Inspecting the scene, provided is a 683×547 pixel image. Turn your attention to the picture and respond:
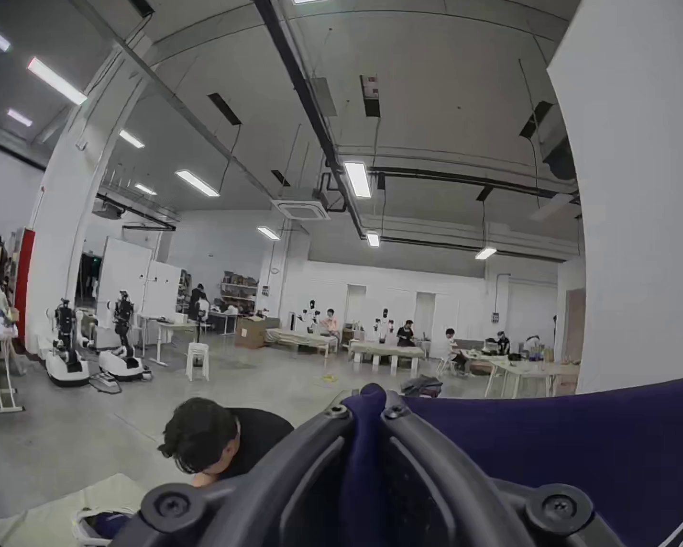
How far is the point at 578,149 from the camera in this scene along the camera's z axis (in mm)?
989

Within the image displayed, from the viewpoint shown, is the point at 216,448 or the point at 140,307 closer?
the point at 216,448

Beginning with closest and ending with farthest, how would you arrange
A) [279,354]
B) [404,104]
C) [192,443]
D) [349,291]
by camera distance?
1. [192,443]
2. [404,104]
3. [279,354]
4. [349,291]

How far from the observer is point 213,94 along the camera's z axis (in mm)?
4618

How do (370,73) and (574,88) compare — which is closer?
(574,88)

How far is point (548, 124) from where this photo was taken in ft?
12.58

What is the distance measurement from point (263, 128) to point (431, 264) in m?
5.91

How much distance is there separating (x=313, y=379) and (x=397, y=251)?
461.8 cm

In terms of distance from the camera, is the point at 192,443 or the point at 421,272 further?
the point at 421,272

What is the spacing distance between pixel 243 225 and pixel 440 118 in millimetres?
6866

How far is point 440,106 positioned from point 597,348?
5.18m

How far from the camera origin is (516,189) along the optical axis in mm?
3912

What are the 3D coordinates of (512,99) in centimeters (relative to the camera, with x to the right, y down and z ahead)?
(304.0, -328.6, 367.4)

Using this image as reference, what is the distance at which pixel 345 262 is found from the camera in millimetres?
8217

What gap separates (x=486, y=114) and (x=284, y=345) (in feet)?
25.83

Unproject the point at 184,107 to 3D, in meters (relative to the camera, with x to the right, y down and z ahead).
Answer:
(-2.832, -2.903, 3.741)

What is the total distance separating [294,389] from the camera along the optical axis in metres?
4.30

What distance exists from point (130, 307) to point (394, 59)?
5.57m

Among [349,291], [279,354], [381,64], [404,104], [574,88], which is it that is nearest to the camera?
[574,88]

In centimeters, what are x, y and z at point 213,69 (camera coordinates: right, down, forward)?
(-257.7, -390.0, 394.4)

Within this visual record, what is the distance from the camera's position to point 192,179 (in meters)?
4.85

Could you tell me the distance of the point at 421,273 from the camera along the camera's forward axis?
7760 millimetres

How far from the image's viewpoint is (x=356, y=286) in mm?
8026
